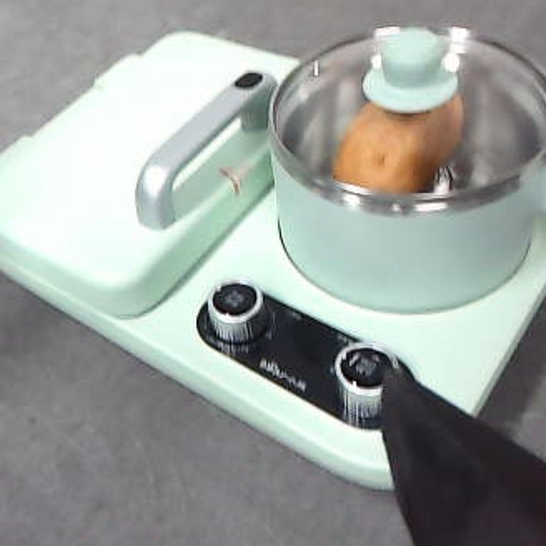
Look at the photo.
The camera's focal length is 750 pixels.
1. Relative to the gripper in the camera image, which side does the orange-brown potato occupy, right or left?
right
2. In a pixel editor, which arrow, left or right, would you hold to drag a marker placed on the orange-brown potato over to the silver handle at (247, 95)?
left
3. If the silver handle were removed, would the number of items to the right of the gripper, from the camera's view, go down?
yes
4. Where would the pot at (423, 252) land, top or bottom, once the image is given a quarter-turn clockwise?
bottom
